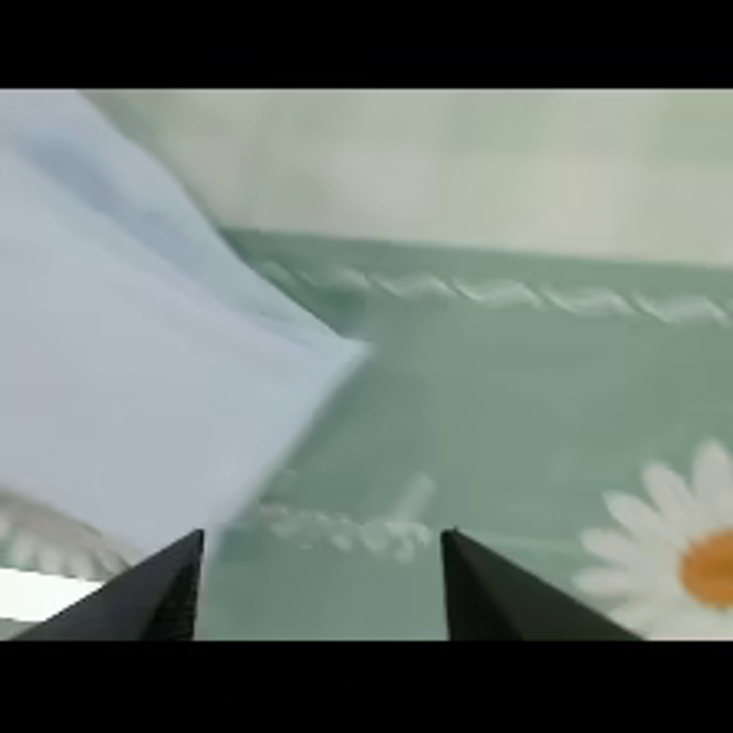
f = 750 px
- what depth is the surface at column 567, row 396 at
No need to be exact.
- 12 inches
- Taking depth into account, what's the distance between the surface at column 159, row 412 and the surface at column 70, row 336? No need to be exact.
- 2 inches
- From the camera, how far is the surface at column 284, row 590? No need to be exact.
- 14 inches
- whether the surface at column 708, row 350 is farther from the viewer than the surface at column 70, row 336
(yes/no)
- No
- how far apart the surface at column 284, row 590 and the surface at column 264, row 159
No need to be exact.
- 8 inches
